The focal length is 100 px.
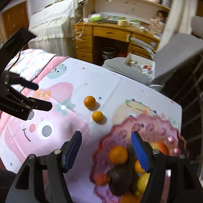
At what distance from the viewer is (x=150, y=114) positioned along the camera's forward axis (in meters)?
0.31

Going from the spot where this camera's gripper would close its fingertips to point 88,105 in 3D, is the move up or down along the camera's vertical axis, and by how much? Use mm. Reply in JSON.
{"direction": "up", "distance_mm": 33}

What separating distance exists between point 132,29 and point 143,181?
1222 mm

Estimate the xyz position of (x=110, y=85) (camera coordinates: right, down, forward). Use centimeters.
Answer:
(3.6, -6.5, 37.9)

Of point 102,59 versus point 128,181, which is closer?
point 128,181

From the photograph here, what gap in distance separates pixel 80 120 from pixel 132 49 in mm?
1017

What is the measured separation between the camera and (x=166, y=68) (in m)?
0.39

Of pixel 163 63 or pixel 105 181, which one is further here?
pixel 163 63

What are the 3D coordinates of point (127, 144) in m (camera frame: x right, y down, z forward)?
(0.069, 0.114, 0.231)

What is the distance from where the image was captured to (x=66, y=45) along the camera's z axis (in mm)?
1239

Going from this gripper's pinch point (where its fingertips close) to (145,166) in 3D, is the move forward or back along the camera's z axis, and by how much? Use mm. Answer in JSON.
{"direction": "back", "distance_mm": 64}

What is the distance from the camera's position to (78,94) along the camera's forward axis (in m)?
0.35

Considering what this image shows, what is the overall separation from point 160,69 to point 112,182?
56.6 centimetres

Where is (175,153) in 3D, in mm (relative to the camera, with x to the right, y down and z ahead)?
(220, 150, 188)

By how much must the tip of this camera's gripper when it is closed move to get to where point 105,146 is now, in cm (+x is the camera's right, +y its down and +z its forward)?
(0.0, 5.5, 6.9)

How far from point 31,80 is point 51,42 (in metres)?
1.14

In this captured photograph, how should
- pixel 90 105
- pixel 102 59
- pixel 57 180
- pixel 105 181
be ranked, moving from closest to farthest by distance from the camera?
pixel 57 180
pixel 105 181
pixel 90 105
pixel 102 59

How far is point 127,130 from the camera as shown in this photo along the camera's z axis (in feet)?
0.74

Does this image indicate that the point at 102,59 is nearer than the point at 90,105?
No

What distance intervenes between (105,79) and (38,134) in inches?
13.10

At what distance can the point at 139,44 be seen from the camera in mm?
720

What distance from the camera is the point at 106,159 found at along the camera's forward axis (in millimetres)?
190

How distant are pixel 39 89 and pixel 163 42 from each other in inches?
38.08

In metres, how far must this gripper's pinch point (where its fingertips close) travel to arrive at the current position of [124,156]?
0.10

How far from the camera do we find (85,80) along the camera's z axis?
15.58 inches

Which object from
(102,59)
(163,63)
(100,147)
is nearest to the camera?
(100,147)

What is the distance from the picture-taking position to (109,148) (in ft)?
0.66
